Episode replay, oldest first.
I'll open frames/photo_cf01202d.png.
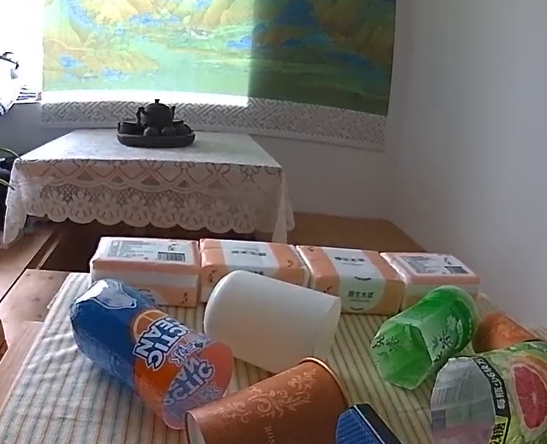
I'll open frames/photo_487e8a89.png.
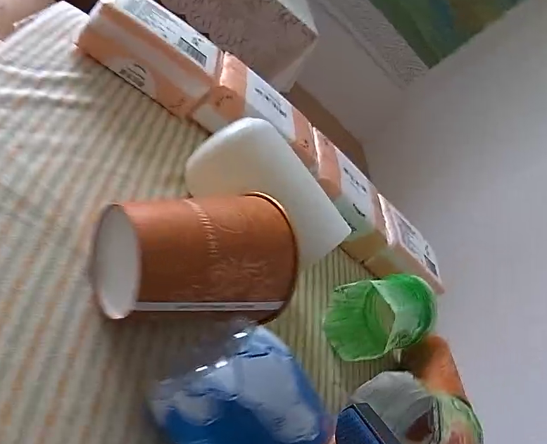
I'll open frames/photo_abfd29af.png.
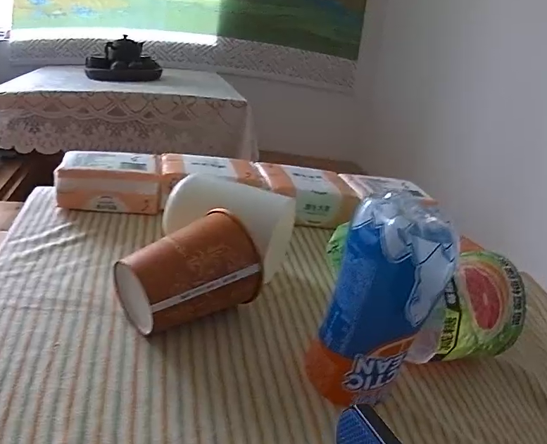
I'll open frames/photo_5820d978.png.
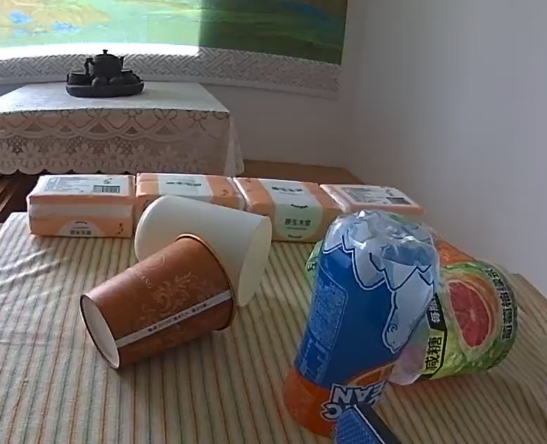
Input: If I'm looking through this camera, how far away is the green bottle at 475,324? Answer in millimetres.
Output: ~274 mm
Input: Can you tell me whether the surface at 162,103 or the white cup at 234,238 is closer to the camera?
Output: the white cup at 234,238
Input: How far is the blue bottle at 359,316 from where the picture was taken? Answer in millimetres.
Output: ~213 mm
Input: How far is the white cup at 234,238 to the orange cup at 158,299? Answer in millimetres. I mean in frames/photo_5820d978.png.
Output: ~87 mm
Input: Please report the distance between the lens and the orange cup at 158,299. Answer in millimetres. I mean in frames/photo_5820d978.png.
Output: ~255 mm
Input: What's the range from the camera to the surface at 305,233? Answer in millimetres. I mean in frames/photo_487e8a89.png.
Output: ~258 mm
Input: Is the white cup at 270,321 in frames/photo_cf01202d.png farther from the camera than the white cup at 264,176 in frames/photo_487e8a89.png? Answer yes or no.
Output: yes
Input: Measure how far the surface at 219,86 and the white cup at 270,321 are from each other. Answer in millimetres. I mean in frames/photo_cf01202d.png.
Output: ~1536 mm
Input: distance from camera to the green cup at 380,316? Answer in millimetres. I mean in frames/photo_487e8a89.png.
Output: ~312 mm
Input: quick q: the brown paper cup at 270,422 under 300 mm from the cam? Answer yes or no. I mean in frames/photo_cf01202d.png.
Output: yes
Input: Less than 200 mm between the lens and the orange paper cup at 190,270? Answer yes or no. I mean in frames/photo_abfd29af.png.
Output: no
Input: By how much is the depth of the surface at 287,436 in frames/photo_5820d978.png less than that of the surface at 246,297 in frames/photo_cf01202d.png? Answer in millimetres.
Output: 98 mm
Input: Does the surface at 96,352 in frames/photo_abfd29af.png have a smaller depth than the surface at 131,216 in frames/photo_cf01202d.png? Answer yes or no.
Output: yes
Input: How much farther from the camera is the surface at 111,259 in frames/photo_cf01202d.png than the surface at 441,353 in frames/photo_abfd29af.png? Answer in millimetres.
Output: 117 mm
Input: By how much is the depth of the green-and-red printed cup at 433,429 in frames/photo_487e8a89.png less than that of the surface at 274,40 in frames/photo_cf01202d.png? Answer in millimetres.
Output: 1453 mm
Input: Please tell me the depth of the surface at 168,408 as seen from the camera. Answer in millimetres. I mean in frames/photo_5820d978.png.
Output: ~241 mm
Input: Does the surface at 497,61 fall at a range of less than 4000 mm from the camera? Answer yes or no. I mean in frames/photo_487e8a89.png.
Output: yes
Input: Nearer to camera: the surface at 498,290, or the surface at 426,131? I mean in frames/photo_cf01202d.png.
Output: the surface at 498,290
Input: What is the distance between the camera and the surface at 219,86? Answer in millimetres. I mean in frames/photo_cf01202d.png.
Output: ~1711 mm
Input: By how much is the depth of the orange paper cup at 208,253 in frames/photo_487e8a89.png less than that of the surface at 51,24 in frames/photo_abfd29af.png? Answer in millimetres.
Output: 1279 mm
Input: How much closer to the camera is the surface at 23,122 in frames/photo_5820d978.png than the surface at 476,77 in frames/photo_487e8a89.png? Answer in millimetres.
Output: 638 mm
